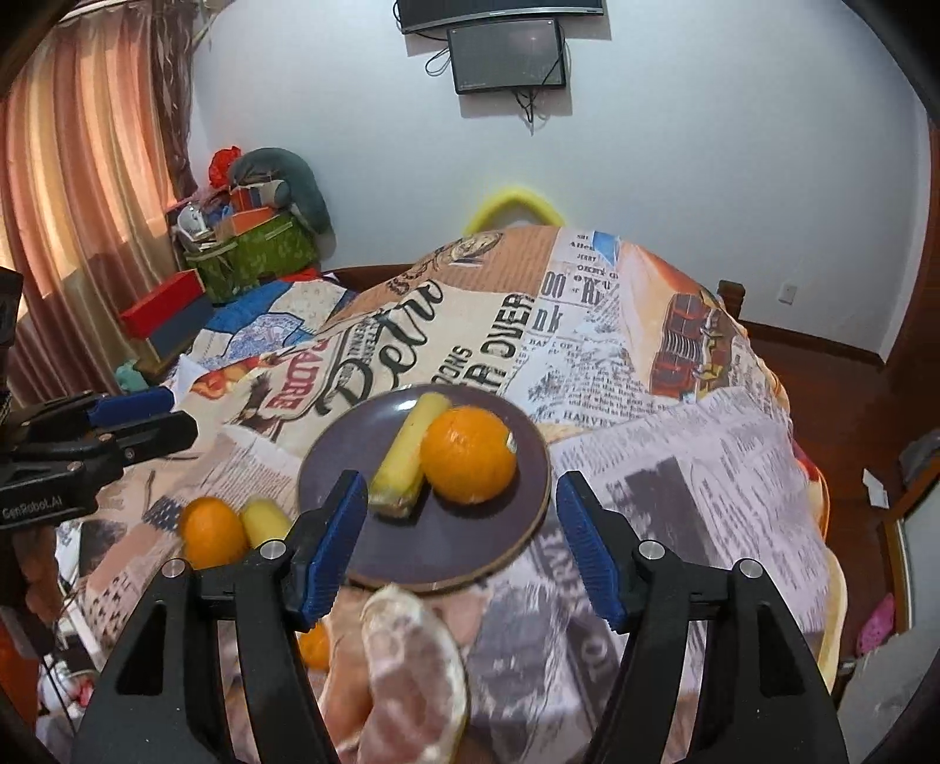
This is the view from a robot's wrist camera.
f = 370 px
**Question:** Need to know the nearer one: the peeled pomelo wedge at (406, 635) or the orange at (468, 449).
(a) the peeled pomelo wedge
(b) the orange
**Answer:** a

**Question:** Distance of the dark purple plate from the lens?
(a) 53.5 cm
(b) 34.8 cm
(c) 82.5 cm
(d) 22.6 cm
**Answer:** d

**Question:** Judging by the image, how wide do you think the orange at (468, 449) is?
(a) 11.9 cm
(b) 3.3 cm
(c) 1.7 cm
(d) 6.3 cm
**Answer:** d

